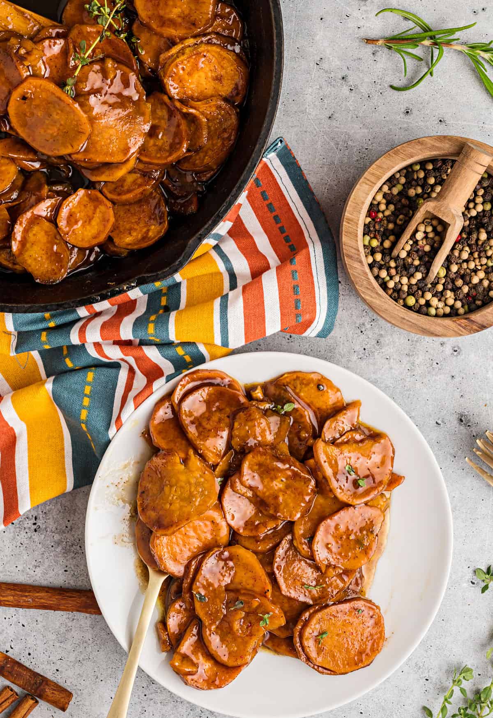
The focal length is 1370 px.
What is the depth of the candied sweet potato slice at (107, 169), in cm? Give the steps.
Endpoints: (80, 172), (137, 159)
Real span ≈ 3.6 cm
Apparent span = √((137 − 80)² + (172 − 159)²) = 58 px
Depth = focal length × real span / apparent span = 1370 × 3.6 / 58 = 85.0 cm
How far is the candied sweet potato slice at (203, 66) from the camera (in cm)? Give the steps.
Endpoints: (158, 70), (248, 70)
Real span ≈ 5.6 cm
Apparent span = 248 − 158 = 90 px
Depth = focal length × real span / apparent span = 1370 × 5.6 / 90 = 85.2 cm
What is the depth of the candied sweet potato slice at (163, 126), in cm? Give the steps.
Endpoints: (165, 95), (155, 165)
Real span ≈ 4.4 cm
Apparent span = √((165 − 155)² + (165 − 95)²) = 71 px
Depth = focal length × real span / apparent span = 1370 × 4.4 / 71 = 84.9 cm
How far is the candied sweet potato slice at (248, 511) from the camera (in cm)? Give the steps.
Endpoints: (229, 477), (277, 528)
Real span ≈ 4.8 cm
Apparent span = √((277 − 229)² + (528 − 477)²) = 70 px
Depth = focal length × real span / apparent span = 1370 × 4.8 / 70 = 93.9 cm
